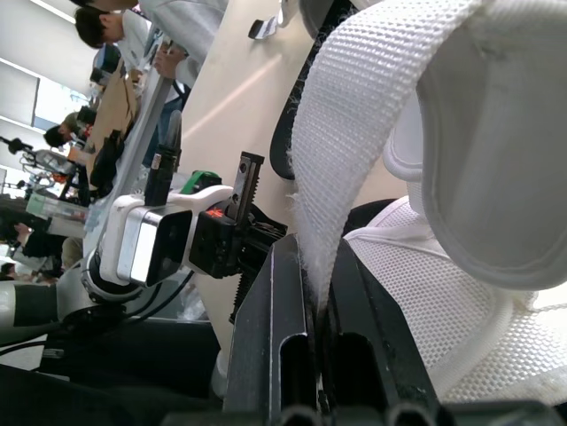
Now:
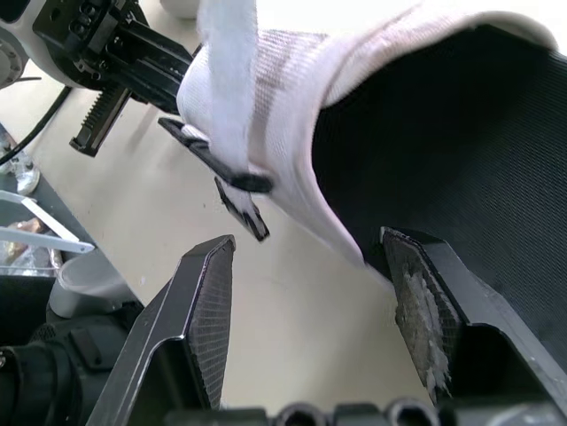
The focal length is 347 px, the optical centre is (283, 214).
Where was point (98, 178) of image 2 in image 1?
hidden
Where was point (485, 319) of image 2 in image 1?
on the gripper
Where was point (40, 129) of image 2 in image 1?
hidden
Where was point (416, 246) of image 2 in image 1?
on the gripper
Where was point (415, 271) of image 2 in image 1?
on the gripper
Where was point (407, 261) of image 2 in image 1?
on the gripper
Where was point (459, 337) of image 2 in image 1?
on the gripper
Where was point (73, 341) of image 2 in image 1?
out of view
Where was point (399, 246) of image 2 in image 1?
on the gripper
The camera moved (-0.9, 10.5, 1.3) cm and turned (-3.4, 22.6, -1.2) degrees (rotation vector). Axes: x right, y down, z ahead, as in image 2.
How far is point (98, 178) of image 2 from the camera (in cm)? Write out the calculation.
Match in image 1: hidden, so can't triangulate
Depth by eye ≈ 23.3 cm
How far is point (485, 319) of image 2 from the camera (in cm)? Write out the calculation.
Match in image 1: it moves with the camera, so can't triangulate
Depth by eye ≈ 6.1 cm
